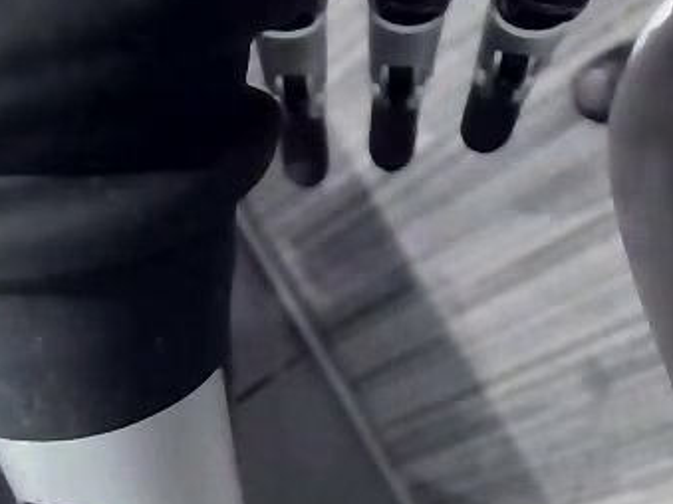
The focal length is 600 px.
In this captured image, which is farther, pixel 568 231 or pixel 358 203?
pixel 358 203

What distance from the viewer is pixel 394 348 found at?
2.367 feet

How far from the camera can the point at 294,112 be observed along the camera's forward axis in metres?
0.17

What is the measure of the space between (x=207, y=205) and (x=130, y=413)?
0.03m

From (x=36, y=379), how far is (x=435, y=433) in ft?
2.31

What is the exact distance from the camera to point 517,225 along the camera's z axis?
62.2 centimetres

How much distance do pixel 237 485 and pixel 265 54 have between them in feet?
0.33

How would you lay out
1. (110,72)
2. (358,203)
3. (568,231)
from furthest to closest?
(358,203) > (568,231) > (110,72)

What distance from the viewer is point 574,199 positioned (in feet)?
1.93

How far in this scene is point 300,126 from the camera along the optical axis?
17.0 cm

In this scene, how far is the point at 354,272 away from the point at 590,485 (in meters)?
0.36

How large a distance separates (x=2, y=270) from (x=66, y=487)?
0.03 m

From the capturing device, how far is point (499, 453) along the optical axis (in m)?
0.69

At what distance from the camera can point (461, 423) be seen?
0.70m

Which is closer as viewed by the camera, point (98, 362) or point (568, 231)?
point (98, 362)

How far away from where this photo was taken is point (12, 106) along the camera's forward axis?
48 mm

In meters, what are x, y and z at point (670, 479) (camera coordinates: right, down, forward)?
(0.347, 0.237, 0.600)

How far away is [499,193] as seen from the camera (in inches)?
24.63

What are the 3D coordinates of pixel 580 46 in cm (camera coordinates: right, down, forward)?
(23.1, -19.4, 55.8)

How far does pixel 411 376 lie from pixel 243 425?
0.36 metres

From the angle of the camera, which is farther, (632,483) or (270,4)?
(632,483)

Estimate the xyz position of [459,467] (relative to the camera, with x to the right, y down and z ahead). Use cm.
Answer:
(14.9, 26.0, 71.1)

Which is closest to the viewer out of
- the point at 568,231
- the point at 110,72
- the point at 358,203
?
the point at 110,72
